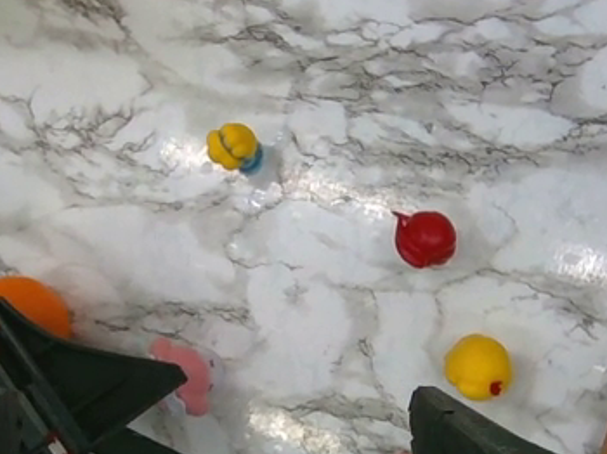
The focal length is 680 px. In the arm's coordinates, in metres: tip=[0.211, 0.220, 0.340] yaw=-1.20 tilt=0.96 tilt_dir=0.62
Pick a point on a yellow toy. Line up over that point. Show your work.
Yellow toy: at (479, 363)
Going straight down, the gripper lands at: (391, 365)
Gap right in the image ≈ 0.057 m
Gap up in the image ≈ 0.003 m
Image right, in the arm's axes = (cos(yaw), sin(yaw)) = (cos(-1.20), sin(-1.20)) = (0.362, -0.932)
Image up, in the arm's axes = (-sin(yaw), cos(yaw)) = (0.932, 0.362)
Move = gap right × image right + gap up × image up = 0.057 × (0.362, -0.932) + 0.003 × (0.932, 0.362) = (0.023, -0.052) m
Goal = tip + move = (0.211, 0.220) + (0.023, -0.052) = (0.234, 0.168) m
Distance to move = √(0.023² + (-0.052)²) = 0.057 m
Lined up already (within 0.02 m)? 0.057 ≥ 0.02, so no
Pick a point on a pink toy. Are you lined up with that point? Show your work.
Pink toy: at (202, 366)
Going straight down, the gripper lands at: (391, 365)
Gap right in the image ≈ -0.136 m
Gap up in the image ≈ -0.001 m
Image right, in the arm's axes = (cos(yaw), sin(yaw)) = (cos(-1.20), sin(-1.20)) = (0.362, -0.932)
Image up, in the arm's axes = (-sin(yaw), cos(yaw)) = (0.932, 0.362)
Move = gap right × image right + gap up × image up = -0.136 × (0.362, -0.932) + (-0.001) × (0.932, 0.362) = (-0.050, 0.126) m
Goal = tip + move = (0.211, 0.220) + (-0.050, 0.126) = (0.161, 0.346) m
Distance to move = √((-0.050)² + 0.126²) = 0.136 m
Lined up (within 0.02 m)? 0.136 ≥ 0.02, so no
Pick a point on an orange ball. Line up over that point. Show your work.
Orange ball: at (28, 293)
Going straight down, the gripper lands at: (391, 365)
Gap right in the image ≈ -0.253 m
Gap up in the image ≈ 0.053 m
Image right, in the arm's axes = (cos(yaw), sin(yaw)) = (cos(-1.20), sin(-1.20)) = (0.362, -0.932)
Image up, in the arm's axes = (-sin(yaw), cos(yaw)) = (0.932, 0.362)
Move = gap right × image right + gap up × image up = -0.253 × (0.362, -0.932) + 0.053 × (0.932, 0.362) = (-0.042, 0.255) m
Goal = tip + move = (0.211, 0.220) + (-0.042, 0.255) = (0.169, 0.475) m
Distance to move = √((-0.042)² + 0.255²) = 0.258 m
Lined up already (within 0.02 m)? 0.258 ≥ 0.02, so no
